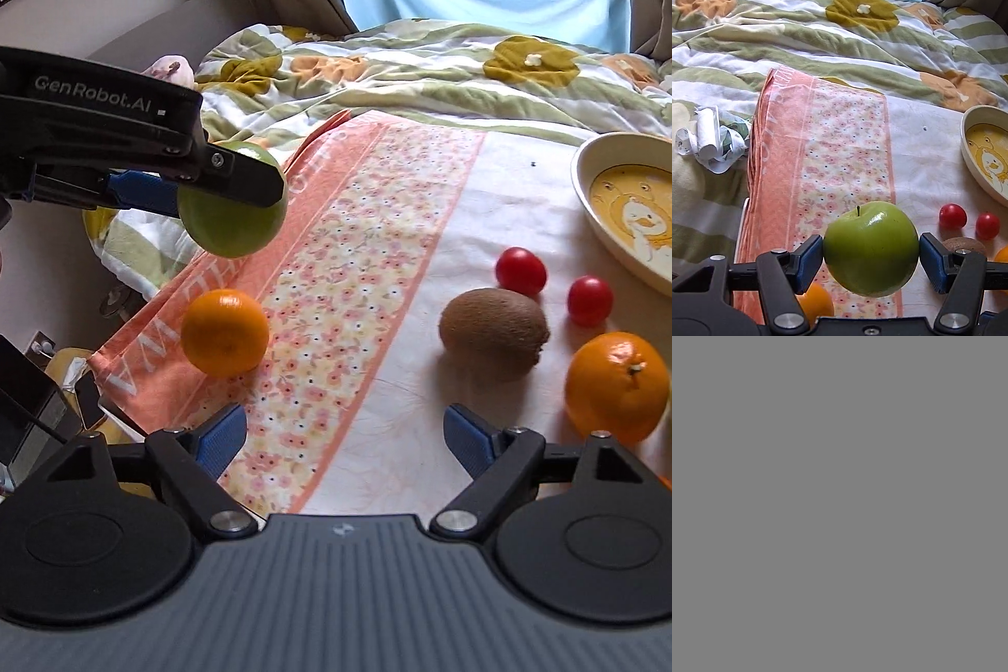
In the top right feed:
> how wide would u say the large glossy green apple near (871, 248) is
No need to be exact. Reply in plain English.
roughly 5 centimeters
